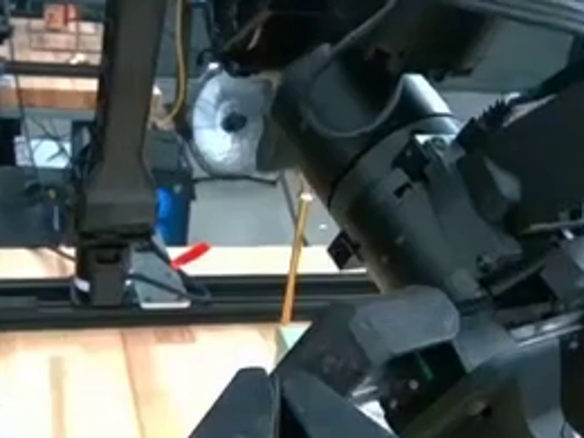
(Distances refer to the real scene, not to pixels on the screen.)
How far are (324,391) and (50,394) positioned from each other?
0.55 m

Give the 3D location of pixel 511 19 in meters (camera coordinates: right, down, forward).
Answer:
(0.062, -0.057, 0.223)

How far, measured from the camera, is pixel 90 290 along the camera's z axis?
2.267 feet

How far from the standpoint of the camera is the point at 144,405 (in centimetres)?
59.3

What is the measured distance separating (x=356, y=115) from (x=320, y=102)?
15 millimetres

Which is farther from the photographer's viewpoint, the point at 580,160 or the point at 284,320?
the point at 284,320

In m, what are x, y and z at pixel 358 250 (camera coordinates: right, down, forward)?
(0.022, 0.011, 0.260)

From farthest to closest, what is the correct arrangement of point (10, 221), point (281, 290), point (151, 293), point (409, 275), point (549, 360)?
point (10, 221) → point (281, 290) → point (151, 293) → point (409, 275) → point (549, 360)

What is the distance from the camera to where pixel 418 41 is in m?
0.23

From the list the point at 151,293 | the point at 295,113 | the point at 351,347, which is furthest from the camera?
the point at 151,293

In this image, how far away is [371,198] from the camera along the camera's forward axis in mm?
249

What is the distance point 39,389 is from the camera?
591mm

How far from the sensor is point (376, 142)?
255 mm

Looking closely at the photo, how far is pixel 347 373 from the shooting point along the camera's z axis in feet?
0.56

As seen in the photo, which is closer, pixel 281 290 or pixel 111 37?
pixel 111 37

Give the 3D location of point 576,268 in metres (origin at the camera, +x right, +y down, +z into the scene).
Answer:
(0.085, 0.015, 0.228)

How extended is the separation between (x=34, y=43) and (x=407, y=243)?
1891 millimetres

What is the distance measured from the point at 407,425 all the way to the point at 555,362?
0.140 ft

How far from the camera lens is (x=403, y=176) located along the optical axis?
24.5 cm

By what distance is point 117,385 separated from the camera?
2.018 ft

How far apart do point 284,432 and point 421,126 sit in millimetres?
180

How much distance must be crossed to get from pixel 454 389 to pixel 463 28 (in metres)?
0.11

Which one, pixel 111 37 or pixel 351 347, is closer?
pixel 351 347
